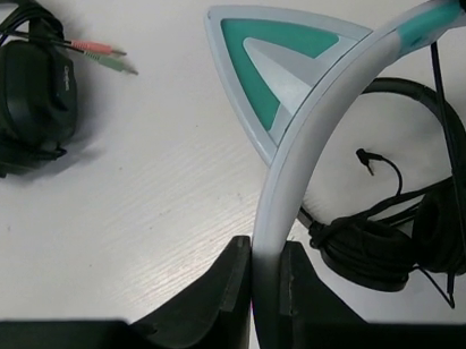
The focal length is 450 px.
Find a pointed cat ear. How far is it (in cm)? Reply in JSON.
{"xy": [272, 53], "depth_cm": 13.6}
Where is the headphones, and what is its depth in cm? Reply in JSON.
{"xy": [31, 90], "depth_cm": 33.8}
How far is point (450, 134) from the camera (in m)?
0.347
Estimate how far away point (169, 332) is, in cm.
7.3
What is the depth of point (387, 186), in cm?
36.9
